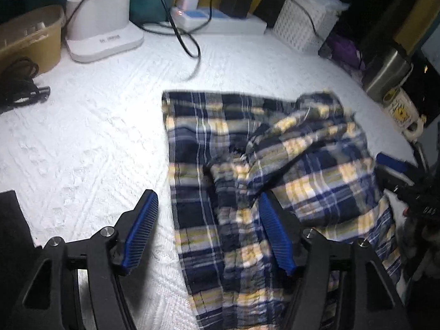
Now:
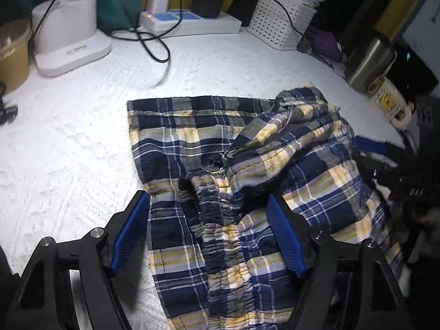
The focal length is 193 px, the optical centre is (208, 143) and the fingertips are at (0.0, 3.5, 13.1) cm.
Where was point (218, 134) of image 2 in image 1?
[244, 127]
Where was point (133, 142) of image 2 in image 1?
[169, 127]
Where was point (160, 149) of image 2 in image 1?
[193, 135]
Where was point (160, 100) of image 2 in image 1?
[194, 93]
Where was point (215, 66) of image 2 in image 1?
[242, 65]
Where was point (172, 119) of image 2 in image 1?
[204, 110]
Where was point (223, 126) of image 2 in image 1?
[249, 120]
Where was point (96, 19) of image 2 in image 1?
[129, 11]
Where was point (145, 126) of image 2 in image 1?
[180, 114]
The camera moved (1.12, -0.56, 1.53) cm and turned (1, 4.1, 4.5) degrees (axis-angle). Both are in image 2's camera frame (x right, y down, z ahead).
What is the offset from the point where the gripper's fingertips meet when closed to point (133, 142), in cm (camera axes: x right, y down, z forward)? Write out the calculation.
Same point in image 1: (169, 127)
Lens distortion: too large to triangulate
Depth by eye ≈ 12.9 cm
Right of the camera ≈ -5.3 cm
Down from the camera ≈ -0.1 cm
From the fingertips = (right, down, depth) - fingertips = (-5.3, -0.1, 12.9) - (0.0, 3.5, 13.1) = (-5.3, -3.6, -0.2) cm
Between the fingers? no
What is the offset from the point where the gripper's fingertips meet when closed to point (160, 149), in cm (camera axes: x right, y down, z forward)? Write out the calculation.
Same point in image 1: (193, 135)
Lens distortion: small
With the camera's turn undone = (193, 135) rotated by (-1, -4.1, -4.5) degrees = (179, 140)
Shift in x = 179 - 160 = 19 px
Pixels from centre = 179 - 208 = -29 px
Depth = (focal length · move right - pixels from centre · move ahead) / shift = (193 · 1.12 - (-29) · 1.53) / 19 = (216.16 - (-44.37)) / 19 = 260.53 / 19 = 13.7 cm
Right of the camera = (x - centre x) · depth / focal length = (160 - 208) · 13.7 / 193 = -3.4 cm
Down from the camera = (y - centre y) · depth / focal length = (149 - 143) · 13.7 / 193 = 0.4 cm
From the fingertips = (right, down, depth) - fingertips = (-3.4, 0.4, 13.7) - (0.0, 3.5, 13.1) = (-3.4, -3.1, 0.6) cm
Between the fingers? no
